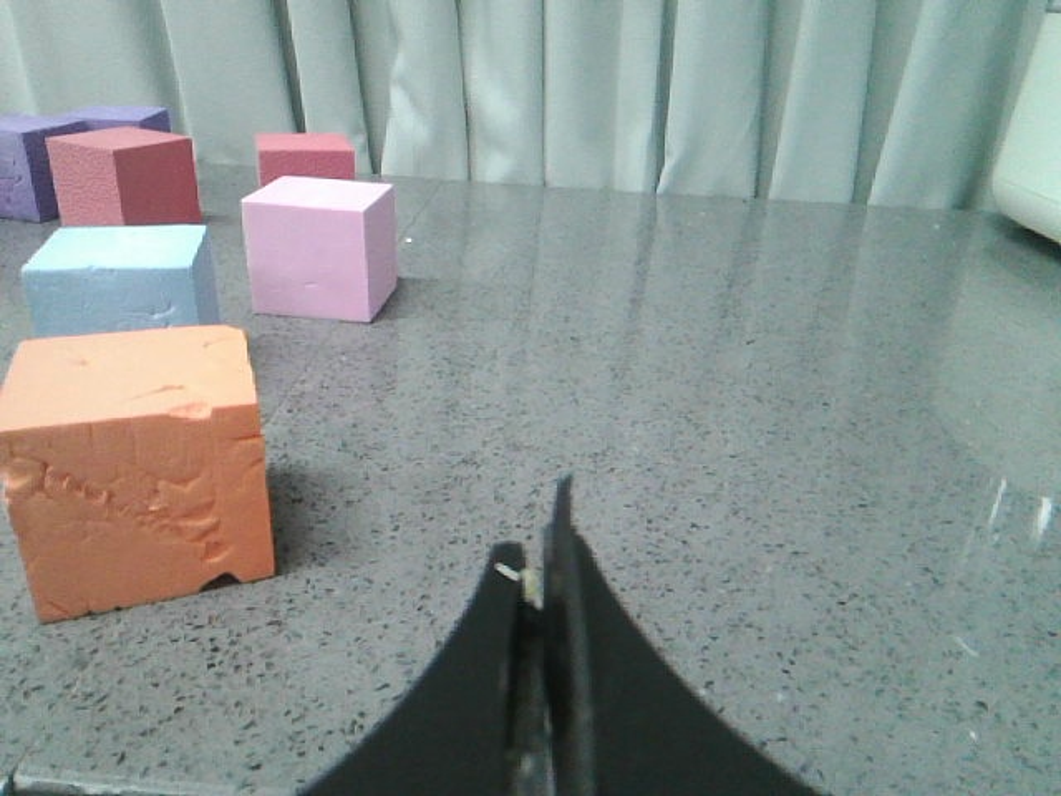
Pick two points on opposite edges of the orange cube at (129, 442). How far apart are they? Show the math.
Actual size ≈ 8.2 cm
Opposite edges: (113, 333), (154, 600)
Apparent size = √((154 - 113)² + (600 - 333)²) = 270 px
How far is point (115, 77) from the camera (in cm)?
73.5
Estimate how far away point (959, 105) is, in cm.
69.9
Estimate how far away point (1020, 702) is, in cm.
21.6
